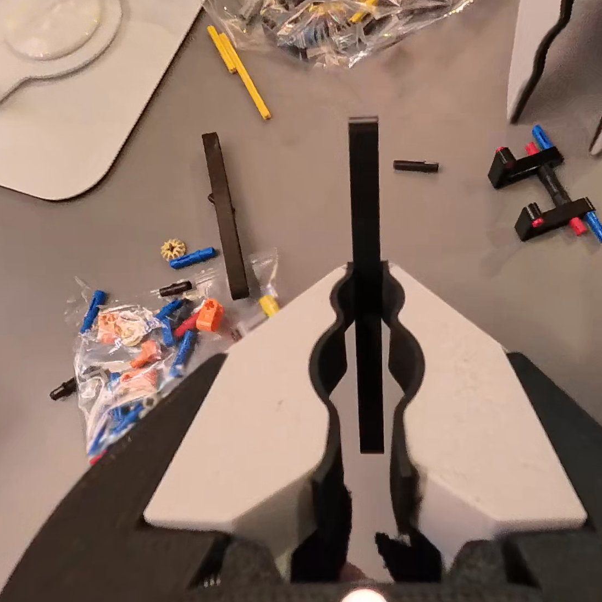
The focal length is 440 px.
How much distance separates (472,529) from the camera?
6.0 cm

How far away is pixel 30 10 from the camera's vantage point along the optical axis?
0.322 metres

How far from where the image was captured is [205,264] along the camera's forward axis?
246 mm

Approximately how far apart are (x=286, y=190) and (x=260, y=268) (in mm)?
49

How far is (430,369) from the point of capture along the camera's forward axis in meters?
0.087

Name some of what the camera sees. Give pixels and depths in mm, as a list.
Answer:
- loose black pin (415,166): 230 mm
- grey table (411,60): 258 mm
- tan gear (171,248): 253 mm
- long black beam (364,197): 120 mm

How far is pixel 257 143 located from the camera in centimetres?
26.4

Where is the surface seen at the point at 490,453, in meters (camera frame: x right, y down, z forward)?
(0.032, 0.025, 0.068)

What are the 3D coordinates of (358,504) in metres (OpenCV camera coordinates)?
(0.027, 0.090, 0.190)

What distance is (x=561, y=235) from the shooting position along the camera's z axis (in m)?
0.204

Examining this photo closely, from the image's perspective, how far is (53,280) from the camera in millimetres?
264

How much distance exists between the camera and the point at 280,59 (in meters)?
0.280
